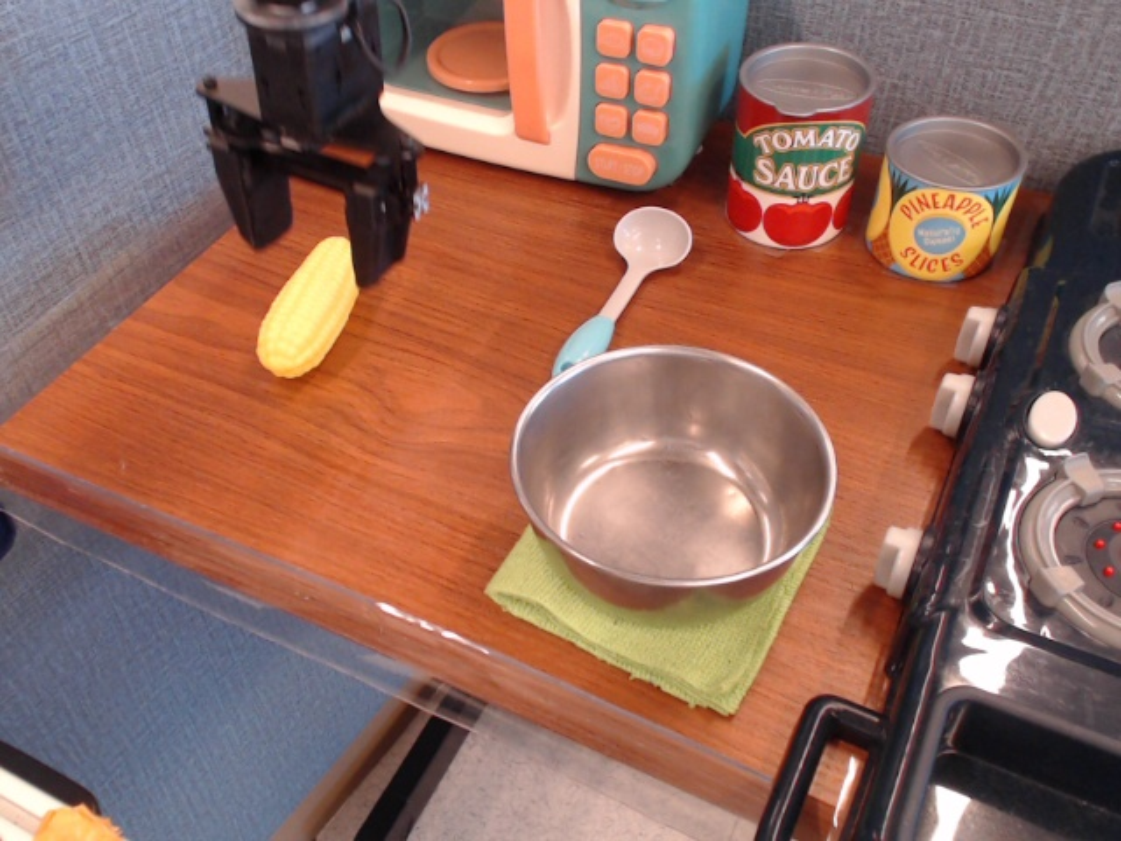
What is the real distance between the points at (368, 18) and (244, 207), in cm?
9.5
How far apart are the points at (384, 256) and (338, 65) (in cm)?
7.4
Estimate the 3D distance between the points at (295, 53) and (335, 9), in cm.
2.1
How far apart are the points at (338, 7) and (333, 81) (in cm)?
2.9
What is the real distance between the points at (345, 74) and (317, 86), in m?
0.017
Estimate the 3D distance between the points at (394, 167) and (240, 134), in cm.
7.1
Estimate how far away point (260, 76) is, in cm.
39.5
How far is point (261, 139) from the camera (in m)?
0.432
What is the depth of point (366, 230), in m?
0.416
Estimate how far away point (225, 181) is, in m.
0.436
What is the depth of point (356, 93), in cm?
41.3
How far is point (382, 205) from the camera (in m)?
0.408
